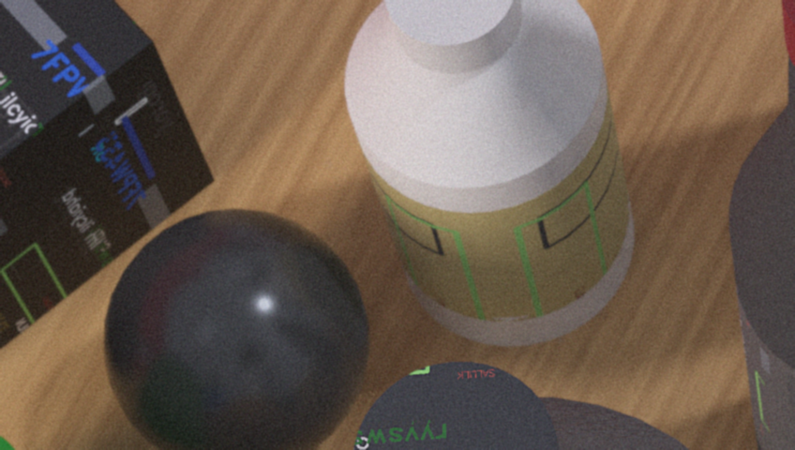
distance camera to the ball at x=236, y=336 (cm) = 74
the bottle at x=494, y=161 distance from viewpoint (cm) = 72
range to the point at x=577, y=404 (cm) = 53
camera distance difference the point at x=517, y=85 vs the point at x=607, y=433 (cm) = 21
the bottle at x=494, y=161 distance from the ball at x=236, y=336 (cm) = 8
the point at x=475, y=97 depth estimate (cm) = 71
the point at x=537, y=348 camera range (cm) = 80
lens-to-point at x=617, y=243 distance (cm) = 79
